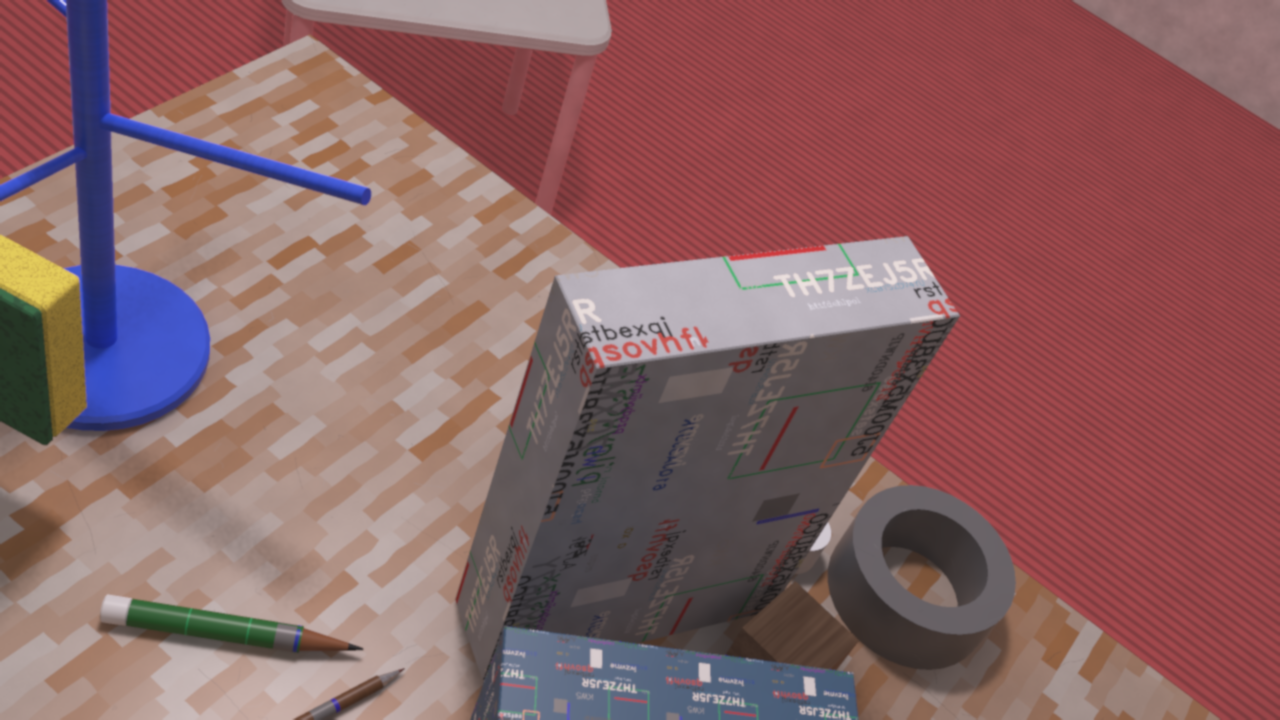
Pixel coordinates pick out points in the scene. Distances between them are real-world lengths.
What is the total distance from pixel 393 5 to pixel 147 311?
0.98m

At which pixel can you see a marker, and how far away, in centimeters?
[217, 626], 79.6 centimeters

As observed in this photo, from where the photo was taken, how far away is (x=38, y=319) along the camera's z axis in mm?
687

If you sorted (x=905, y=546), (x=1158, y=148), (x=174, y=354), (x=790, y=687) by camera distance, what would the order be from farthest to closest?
(x=1158, y=148) > (x=905, y=546) > (x=174, y=354) > (x=790, y=687)

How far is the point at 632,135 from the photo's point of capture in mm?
2494

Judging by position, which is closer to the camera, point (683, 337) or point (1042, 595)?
point (683, 337)

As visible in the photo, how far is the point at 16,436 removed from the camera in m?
0.86

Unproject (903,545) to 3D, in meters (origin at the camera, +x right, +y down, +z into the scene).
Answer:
(0.186, 0.131, 0.981)

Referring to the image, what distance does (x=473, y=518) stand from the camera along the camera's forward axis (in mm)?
906

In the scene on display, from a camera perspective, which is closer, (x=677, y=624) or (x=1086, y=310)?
(x=677, y=624)

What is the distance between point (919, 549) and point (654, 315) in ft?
1.36

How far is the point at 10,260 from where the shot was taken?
0.70 metres

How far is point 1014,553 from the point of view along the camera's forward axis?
208.9cm

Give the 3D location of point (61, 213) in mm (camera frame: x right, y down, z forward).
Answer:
(-410, -104, 982)

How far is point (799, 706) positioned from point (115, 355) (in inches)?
20.44

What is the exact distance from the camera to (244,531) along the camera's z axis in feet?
2.81

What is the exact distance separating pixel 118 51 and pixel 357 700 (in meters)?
1.79

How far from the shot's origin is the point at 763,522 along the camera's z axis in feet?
2.65
